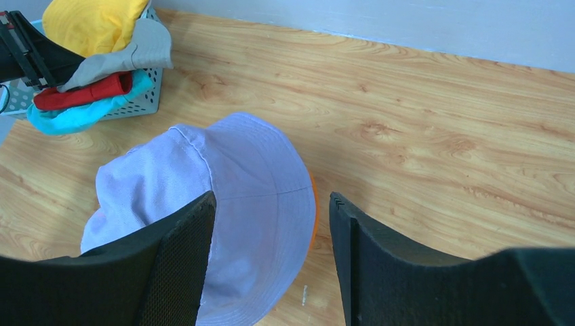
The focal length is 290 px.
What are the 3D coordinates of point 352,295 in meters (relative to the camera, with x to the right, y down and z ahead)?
(0.024, 0.046, 0.100)

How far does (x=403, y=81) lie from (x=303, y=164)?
0.253 m

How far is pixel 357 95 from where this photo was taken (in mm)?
463

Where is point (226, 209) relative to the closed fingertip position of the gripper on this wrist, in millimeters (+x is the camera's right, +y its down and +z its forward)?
(-38, 17, 72)

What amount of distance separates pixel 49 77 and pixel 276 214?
0.393m

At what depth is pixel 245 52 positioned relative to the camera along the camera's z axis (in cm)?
54.3

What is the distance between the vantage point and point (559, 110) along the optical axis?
0.386m

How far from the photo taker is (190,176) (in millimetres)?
210

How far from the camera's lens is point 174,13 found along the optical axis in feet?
2.032

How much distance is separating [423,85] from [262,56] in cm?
27.8

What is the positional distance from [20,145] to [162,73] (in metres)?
0.357

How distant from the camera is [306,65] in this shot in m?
0.502

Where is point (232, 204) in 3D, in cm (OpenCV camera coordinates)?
(-4.0, 3.4, 22.6)

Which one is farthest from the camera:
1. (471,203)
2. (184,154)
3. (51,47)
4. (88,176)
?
(88,176)

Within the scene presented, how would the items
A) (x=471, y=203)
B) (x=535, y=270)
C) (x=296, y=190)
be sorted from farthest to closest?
(x=471, y=203)
(x=296, y=190)
(x=535, y=270)

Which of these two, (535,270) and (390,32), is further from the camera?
(390,32)

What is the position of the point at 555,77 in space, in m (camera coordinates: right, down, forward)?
(0.374, -0.116, 0.399)

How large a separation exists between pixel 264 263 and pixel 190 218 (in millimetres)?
158

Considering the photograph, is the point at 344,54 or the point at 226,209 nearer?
the point at 226,209

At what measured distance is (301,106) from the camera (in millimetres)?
482

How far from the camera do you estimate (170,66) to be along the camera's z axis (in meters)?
0.411

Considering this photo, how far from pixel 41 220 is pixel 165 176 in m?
0.514

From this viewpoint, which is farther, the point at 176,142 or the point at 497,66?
the point at 497,66

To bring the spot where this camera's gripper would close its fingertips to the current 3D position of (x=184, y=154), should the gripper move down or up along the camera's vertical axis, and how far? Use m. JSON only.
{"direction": "up", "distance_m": 0.024}

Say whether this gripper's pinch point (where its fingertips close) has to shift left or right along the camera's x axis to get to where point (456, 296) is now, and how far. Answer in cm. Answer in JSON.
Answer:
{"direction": "right", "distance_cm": 3.4}

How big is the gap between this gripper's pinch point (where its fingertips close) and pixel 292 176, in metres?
0.145

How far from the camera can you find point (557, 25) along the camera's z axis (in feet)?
1.127
